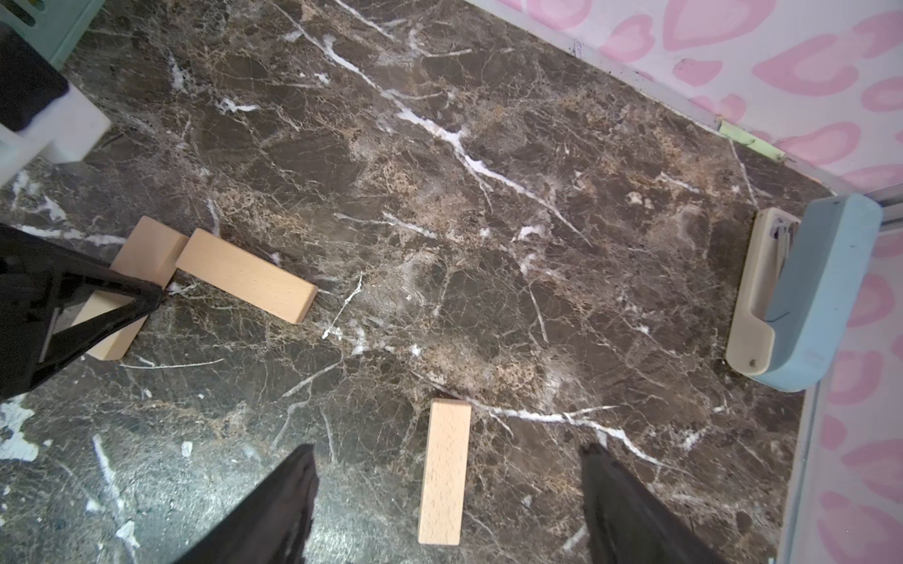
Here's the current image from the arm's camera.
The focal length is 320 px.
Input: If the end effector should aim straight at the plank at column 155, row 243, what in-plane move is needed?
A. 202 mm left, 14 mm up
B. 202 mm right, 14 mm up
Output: A.
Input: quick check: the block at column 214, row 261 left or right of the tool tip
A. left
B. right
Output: A.
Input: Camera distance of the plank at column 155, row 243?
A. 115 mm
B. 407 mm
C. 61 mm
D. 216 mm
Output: D.
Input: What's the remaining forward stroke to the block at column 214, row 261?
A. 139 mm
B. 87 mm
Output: A.
